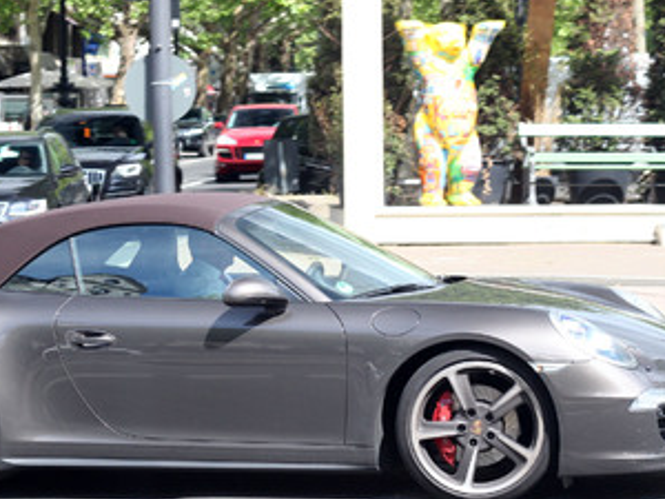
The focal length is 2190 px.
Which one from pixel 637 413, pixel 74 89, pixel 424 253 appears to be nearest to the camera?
pixel 637 413

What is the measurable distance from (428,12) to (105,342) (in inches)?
1982

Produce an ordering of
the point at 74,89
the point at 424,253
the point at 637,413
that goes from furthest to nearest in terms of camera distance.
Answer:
the point at 74,89
the point at 424,253
the point at 637,413

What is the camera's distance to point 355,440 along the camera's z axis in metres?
8.99

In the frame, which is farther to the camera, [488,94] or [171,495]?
[488,94]

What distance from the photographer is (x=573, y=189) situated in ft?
87.6

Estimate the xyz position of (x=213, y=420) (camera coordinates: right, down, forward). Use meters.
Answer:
(-0.49, 0.71, 9.11)

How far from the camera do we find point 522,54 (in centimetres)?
2711

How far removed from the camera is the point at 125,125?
1336 inches

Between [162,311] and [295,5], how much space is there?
3145 centimetres

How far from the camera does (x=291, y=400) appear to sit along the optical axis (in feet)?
29.6

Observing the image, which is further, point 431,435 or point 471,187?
point 471,187

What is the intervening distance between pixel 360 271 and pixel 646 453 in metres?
1.50

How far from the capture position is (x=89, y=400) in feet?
30.2

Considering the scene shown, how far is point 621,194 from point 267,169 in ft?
45.4

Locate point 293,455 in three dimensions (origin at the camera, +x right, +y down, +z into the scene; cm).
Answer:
(-16, 85, 908)

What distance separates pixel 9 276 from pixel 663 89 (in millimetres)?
18395

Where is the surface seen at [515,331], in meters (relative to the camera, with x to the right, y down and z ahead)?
(0.74, 0.33, 8.93)

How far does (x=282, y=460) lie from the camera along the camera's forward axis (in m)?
9.10

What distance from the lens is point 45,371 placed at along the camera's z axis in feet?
30.2

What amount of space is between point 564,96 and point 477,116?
3.91 ft

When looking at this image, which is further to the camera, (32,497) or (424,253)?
(424,253)

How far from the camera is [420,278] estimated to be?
32.2ft
